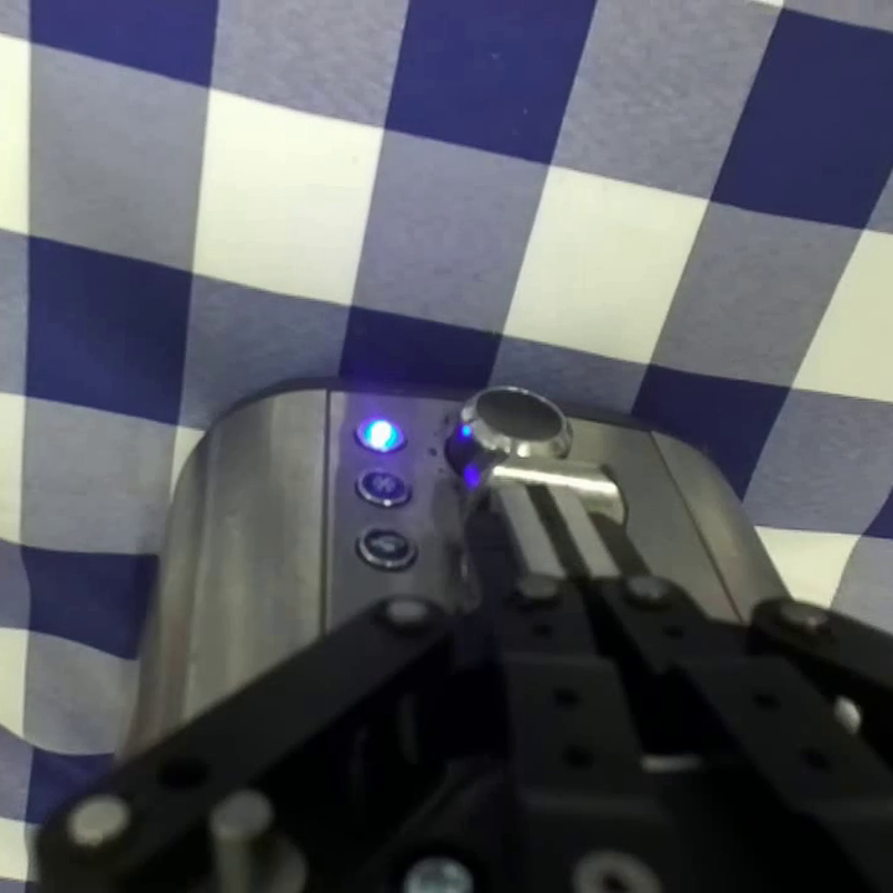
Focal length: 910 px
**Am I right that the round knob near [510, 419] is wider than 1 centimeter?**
Yes

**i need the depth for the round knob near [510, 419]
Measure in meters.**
0.193 meters

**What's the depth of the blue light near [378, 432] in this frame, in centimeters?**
20.9 centimeters

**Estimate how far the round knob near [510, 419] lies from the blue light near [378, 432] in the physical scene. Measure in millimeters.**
32 millimeters

